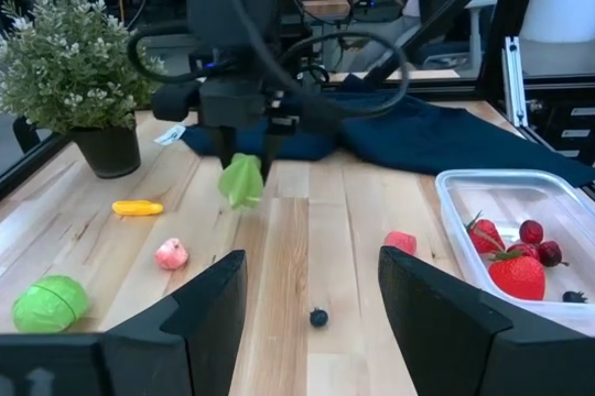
(1) With a gradient filter shading the lower part of the frame, which of the small dark berry located at 316,317 or the tupperware located at 515,196 receives heavier shading?
Solution: The small dark berry
(2) Horizontally in the camera view, the space between the small dark berry located at 316,317 and the tupperware located at 515,196 lies on which side of the tupperware located at 515,196, left or right?
Solution: Left
(3) Seen from behind a backlit sign showing this photo, does the small dark berry located at 316,317 appear to the right or left of the tupperware located at 515,196?
Solution: Right
